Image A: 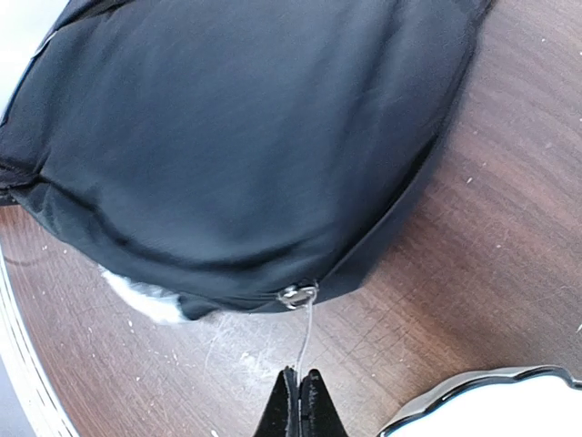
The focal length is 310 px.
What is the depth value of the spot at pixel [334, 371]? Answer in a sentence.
The camera is 15.3 cm from the spot at pixel [334, 371].
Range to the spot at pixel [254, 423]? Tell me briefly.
Somewhere near 16.2 cm.
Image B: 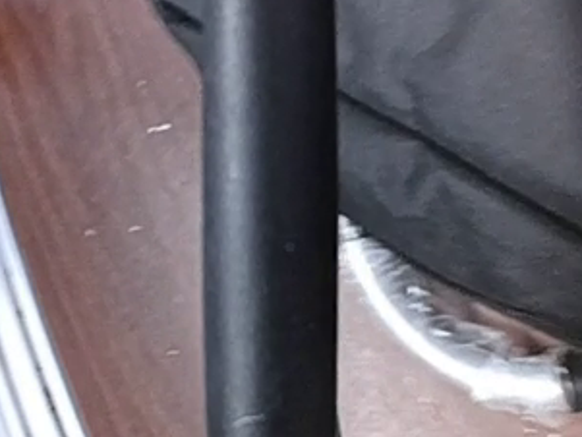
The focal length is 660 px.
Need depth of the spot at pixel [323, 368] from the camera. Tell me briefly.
About 6.4 cm from the camera.
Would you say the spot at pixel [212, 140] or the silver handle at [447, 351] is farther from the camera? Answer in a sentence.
It would be the silver handle at [447, 351].
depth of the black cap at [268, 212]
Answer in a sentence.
I'd say 5.9 cm.
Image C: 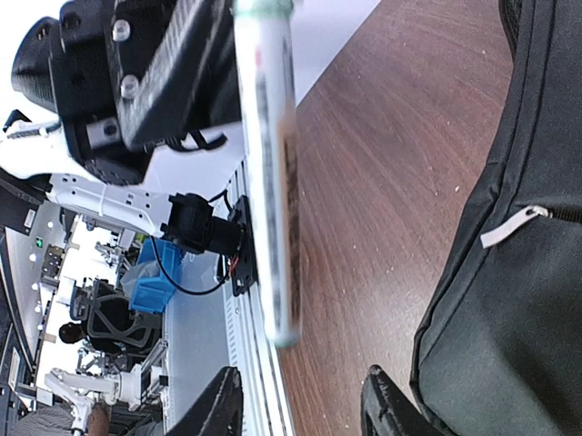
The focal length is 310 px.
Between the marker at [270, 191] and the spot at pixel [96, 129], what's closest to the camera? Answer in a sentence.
It's the marker at [270, 191].
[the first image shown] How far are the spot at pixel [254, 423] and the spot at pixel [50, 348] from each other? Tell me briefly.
Roughly 25.8 cm.
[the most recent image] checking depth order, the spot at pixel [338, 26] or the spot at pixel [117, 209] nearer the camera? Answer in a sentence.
The spot at pixel [117, 209] is the nearer one.
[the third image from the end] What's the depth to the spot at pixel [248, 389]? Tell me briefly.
Maybe 16.7 cm.
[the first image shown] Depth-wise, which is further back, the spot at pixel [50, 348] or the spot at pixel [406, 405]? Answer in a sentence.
The spot at pixel [50, 348] is the more distant one.
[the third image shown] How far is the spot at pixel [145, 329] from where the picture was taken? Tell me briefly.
227.8 cm, roughly.
